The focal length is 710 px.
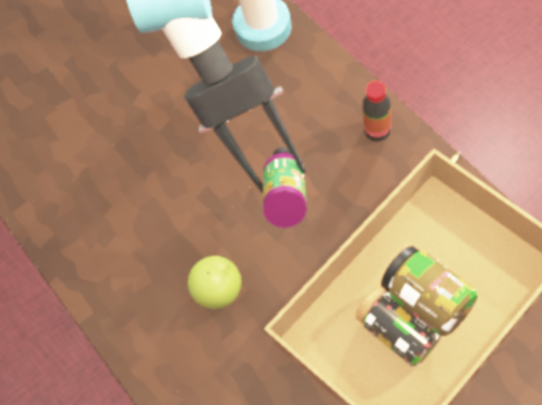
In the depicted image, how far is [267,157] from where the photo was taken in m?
1.221

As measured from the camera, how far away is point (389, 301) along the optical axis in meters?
1.001

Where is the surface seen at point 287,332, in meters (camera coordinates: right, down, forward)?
(0.025, 0.197, 1.073)

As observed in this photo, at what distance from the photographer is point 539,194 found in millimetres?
1994

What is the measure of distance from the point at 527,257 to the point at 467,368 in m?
0.200

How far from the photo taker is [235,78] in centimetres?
91.8

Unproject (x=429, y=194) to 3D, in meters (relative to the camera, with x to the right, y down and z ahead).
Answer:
(0.256, -0.013, 1.139)

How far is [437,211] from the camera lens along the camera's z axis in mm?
1123

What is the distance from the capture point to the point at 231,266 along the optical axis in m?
1.077

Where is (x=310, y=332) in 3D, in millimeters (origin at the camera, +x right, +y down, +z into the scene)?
(60, 196, 1067)

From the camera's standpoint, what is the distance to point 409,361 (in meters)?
0.979

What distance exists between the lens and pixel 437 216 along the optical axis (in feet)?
3.672

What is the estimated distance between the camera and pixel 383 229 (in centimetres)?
112.5
